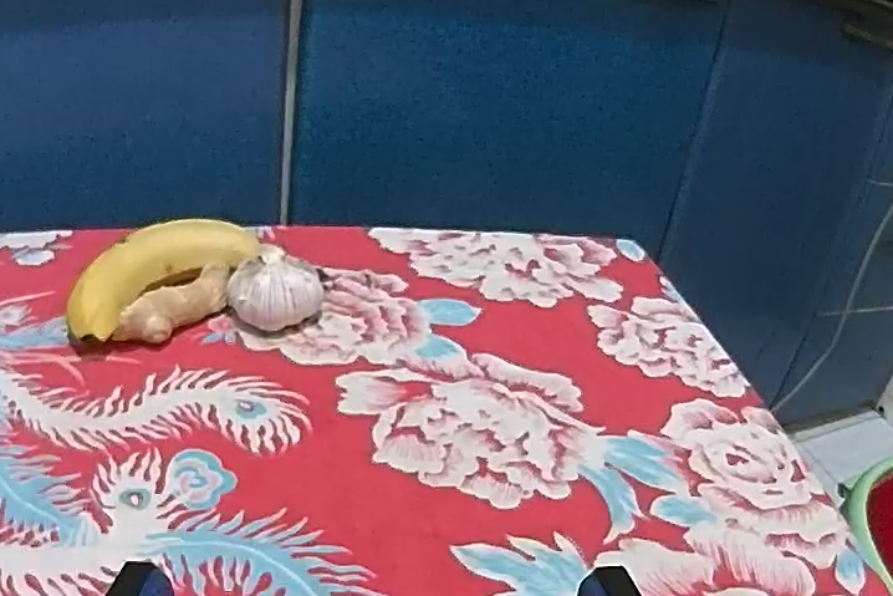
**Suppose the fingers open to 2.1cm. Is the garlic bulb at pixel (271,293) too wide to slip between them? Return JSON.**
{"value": true}

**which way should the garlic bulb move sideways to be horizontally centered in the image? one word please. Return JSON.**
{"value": "right"}

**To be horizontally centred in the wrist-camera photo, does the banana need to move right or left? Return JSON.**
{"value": "right"}

